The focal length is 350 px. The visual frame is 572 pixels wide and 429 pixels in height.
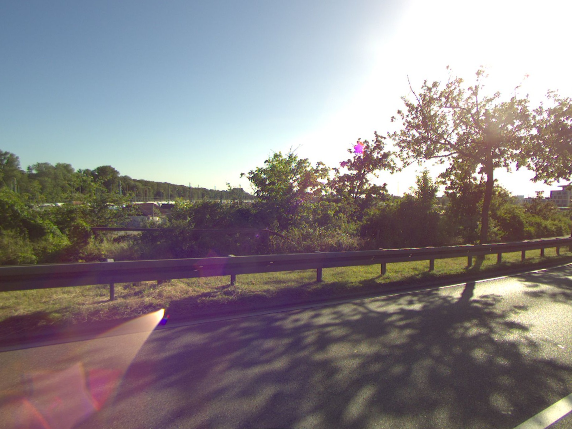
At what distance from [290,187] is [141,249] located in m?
6.68

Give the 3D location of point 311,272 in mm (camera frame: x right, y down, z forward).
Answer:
(592, 1266, 8015)

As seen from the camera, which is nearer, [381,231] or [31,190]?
[31,190]

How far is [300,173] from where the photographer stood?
13.7 meters

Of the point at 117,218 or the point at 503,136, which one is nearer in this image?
the point at 117,218

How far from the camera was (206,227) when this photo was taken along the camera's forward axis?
10006 mm

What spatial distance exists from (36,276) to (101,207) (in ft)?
22.1

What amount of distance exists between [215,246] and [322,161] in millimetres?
5545

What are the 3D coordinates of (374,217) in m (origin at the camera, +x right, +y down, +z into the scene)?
(3.88, 0.12, 15.49)

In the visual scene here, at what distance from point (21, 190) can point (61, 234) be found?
1.43 meters

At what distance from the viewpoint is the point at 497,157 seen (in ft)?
40.1

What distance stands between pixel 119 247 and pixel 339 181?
16.6m

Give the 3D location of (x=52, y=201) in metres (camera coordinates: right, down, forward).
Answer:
(-6.75, -0.35, 10.01)

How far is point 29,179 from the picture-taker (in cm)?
936

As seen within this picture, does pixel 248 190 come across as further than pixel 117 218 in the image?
Yes

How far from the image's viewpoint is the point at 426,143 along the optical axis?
1375cm

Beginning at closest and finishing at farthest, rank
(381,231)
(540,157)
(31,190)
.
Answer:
1. (31,190)
2. (381,231)
3. (540,157)

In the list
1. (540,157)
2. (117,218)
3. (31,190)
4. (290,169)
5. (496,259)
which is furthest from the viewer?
(540,157)

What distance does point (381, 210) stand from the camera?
15539mm

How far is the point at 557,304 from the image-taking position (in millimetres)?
6301

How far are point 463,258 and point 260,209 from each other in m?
6.87

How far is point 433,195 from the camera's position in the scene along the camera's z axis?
1658 cm

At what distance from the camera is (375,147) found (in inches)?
921
